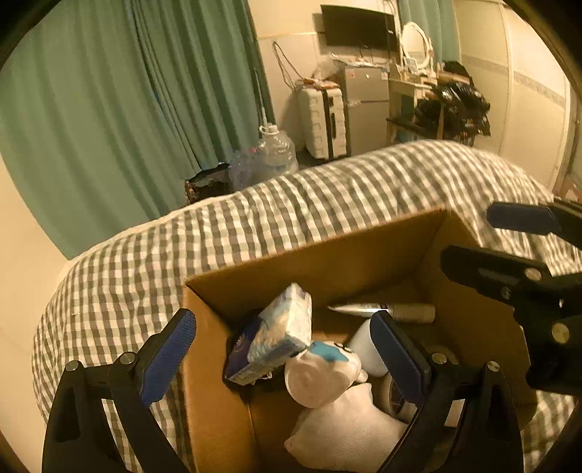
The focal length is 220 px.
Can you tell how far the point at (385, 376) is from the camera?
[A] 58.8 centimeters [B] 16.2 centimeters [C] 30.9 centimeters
[B]
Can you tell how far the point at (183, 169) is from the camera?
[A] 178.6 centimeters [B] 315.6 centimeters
[A]
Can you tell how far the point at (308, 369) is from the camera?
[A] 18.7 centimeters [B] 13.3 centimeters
[B]
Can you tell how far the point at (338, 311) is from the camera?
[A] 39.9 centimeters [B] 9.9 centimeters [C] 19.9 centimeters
[C]
